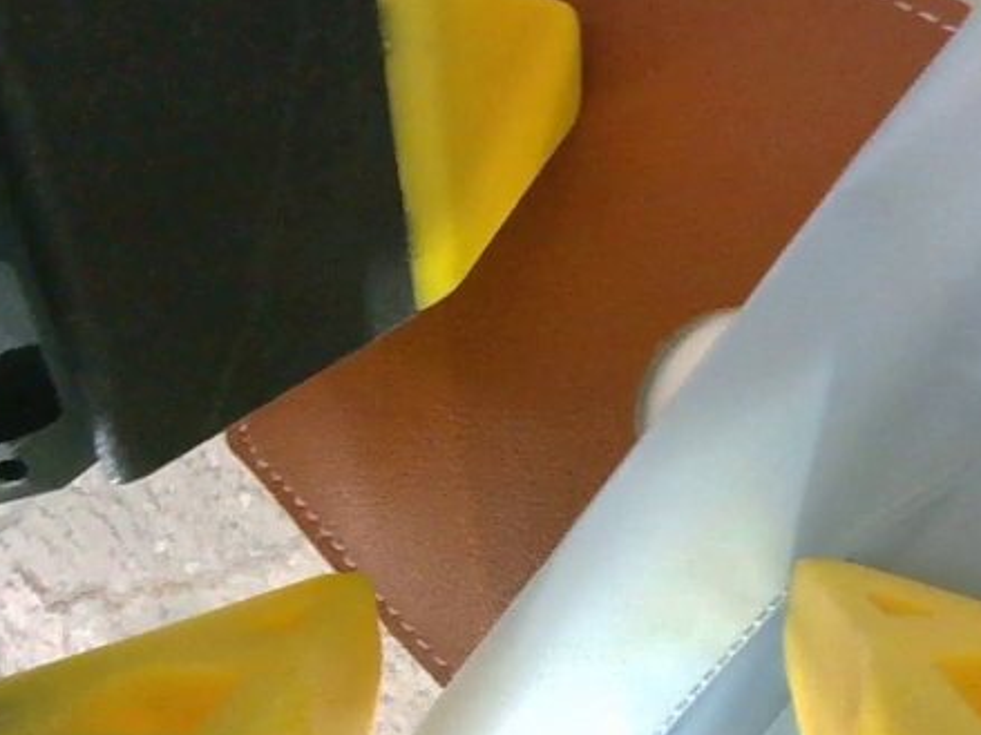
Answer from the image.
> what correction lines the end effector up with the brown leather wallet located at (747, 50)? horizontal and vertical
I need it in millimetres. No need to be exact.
right by 21 and up by 51
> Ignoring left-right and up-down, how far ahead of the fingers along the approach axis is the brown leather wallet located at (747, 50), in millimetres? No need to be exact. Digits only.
42
